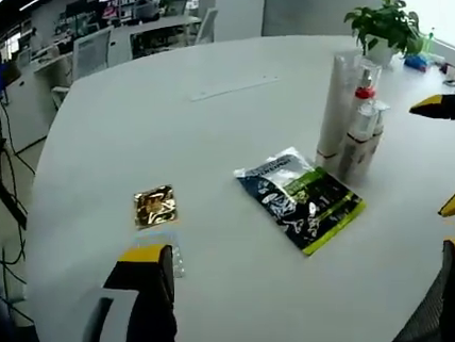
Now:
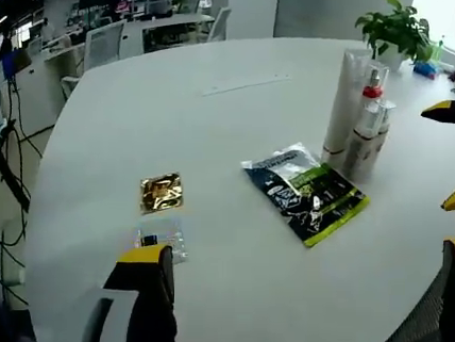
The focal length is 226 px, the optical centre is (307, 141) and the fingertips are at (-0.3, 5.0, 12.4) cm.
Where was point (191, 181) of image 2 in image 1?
[184, 192]
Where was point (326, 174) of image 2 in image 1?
[321, 178]
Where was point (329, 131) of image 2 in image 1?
[321, 134]
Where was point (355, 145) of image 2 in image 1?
[349, 149]
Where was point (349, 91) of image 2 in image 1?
[340, 94]
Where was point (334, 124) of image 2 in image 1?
[327, 127]
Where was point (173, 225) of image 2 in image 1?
[169, 239]
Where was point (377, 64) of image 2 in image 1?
[369, 63]
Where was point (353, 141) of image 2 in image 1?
[347, 145]
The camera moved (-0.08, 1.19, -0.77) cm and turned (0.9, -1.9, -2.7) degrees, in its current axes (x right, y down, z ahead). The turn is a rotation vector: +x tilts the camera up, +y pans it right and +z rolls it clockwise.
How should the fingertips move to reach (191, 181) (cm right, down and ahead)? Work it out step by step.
Match in image 1: (184, 192)
Lens distortion: too large to triangulate
Depth ≈ 28.9 cm
Right of the camera ≈ -16.5 cm
Down from the camera ≈ 5.7 cm
From the fingertips = (right, down, depth) - fingertips = (-16.5, 5.7, 28.9) - (-0.3, 5.0, 12.4) = (-16.2, 0.7, 16.5) cm
Would the fingertips close on that exact spot? no
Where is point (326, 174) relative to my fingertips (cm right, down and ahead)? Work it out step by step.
Match in image 1: (321, 178)
Lens distortion: small
Without the rotation = (321, 178) rotated by (-0.9, 1.9, 2.7) degrees = (327, 183)
Disparity in y = 183 - 174 = 9 px, too small to triangulate
Depth ≈ 33.8 cm
Right of the camera ≈ 3.0 cm
Down from the camera ≈ 4.9 cm
From the fingertips = (right, down, depth) - fingertips = (3.0, 4.9, 33.8) - (-0.3, 5.0, 12.4) = (3.3, -0.1, 21.4) cm
Would the fingertips close on that exact spot? no
